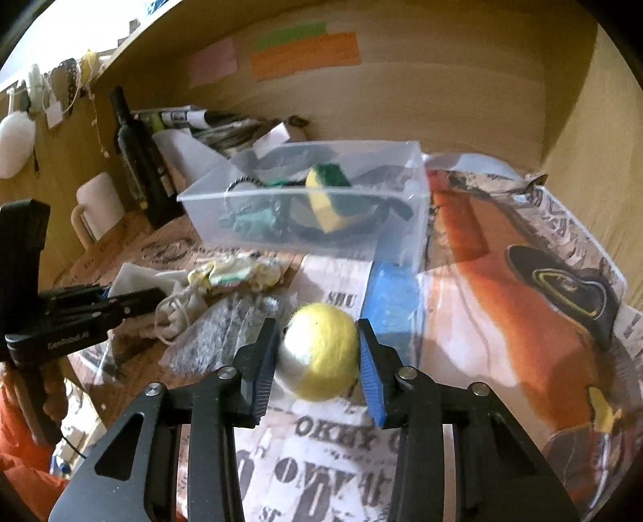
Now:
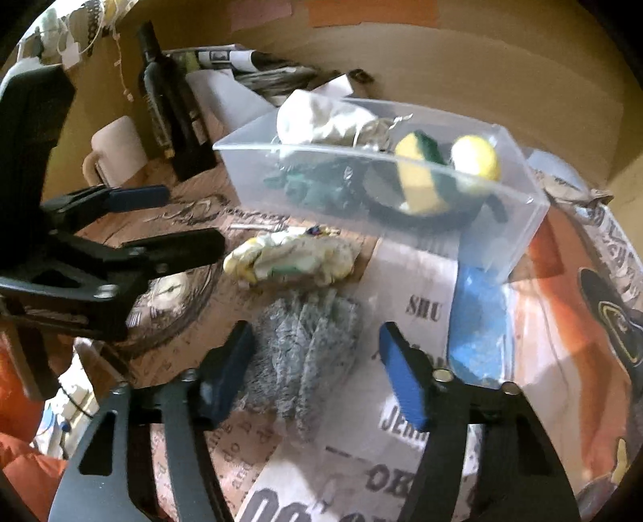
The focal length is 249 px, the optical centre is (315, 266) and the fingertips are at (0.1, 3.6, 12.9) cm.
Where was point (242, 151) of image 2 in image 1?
[199, 200]
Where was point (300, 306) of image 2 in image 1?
[237, 301]
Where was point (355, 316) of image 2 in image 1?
[277, 309]
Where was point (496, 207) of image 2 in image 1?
[401, 210]
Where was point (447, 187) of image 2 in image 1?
[344, 203]
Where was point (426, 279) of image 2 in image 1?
[343, 278]
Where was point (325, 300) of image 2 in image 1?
[256, 299]
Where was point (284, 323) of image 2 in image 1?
[226, 312]
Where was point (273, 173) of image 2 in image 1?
[224, 215]
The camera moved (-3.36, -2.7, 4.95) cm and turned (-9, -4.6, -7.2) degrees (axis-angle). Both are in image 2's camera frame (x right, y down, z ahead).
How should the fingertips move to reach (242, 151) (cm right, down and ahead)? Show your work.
In image 1: (199, 200)
Lens distortion: too large to triangulate
Estimated depth ≈ 17.4 cm
Right of the camera ≈ -5.7 cm
Down from the camera ≈ -9.0 cm
Offset = (right, down, depth) − fingertips = (-5.7, -9.0, 17.4) − (0.1, 3.6, 12.9) = (-5.8, -12.6, 4.5) cm
Between the fingers? no
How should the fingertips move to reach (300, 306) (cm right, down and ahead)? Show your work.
In image 1: (237, 301)
Lens distortion: small
With the camera's turn undone = (237, 301) rotated by (9, 4.6, 7.2) degrees = (258, 253)
Parallax in y = 253 − 306 = -53 px
Pixels from centre = 253 − 266 = -13 px
Depth = (focal length × move down − pixels from centre × move ahead) / parallax = (249 × (-2.7) − (-13) × 4.95) / (-53) = (-672.3 − (-64.35)) / (-53) = -607.95 / (-53) = 11.5 cm
Right of the camera = (x − centre x) × depth / focal length = (300 − 315) × 11.5 / 249 = -0.7 cm
Down from the camera = (y − centre y) × depth / focal length = (306 − 266) × 11.5 / 249 = 1.8 cm
Offset = (right, down, depth) − fingertips = (-0.7, 1.8, 11.5) − (0.1, 3.6, 12.9) = (-0.8, -1.8, -1.4) cm
Between the fingers? no
